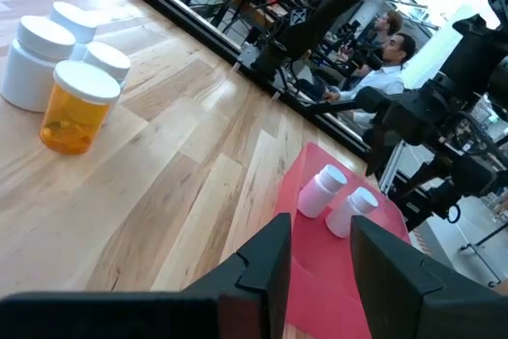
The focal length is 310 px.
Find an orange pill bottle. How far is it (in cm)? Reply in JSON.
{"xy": [86, 90], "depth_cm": 23.9}
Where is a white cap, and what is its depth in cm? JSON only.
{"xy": [44, 37], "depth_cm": 24.4}
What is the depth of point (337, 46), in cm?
265.0
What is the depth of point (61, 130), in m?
0.25
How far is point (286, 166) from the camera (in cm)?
52.0
